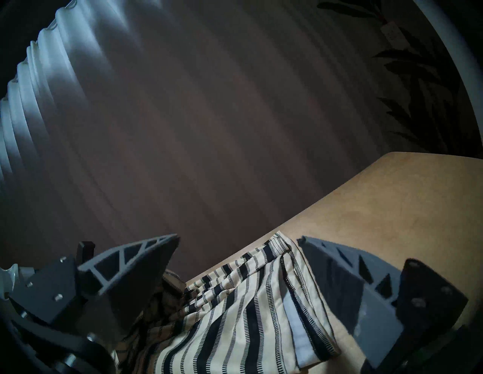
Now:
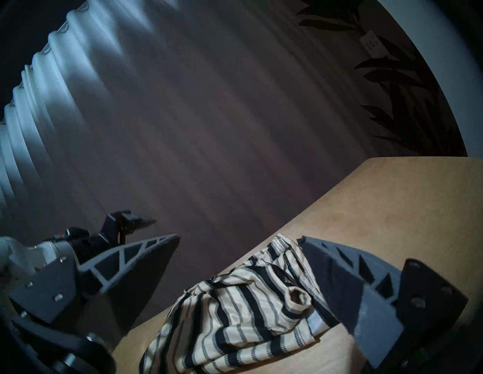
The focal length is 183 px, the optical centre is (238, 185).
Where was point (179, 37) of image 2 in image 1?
[189, 12]
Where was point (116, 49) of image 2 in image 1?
[123, 24]
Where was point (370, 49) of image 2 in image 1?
[391, 39]
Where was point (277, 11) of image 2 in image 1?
out of view
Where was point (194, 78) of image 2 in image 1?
[201, 55]
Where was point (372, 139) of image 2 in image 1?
[387, 134]
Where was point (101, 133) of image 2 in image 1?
[102, 109]
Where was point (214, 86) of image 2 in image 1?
[222, 65]
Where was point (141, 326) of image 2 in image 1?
hidden
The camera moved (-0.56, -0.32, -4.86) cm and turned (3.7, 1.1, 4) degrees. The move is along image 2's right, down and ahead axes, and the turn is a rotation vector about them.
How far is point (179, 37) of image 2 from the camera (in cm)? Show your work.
Same point in image 1: (189, 12)
Lens distortion: too large to triangulate
Estimated depth ≈ 89.7 cm
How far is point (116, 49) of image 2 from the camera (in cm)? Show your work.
Same point in image 1: (123, 24)
Lens distortion: too large to triangulate
Estimated depth ≈ 91.8 cm
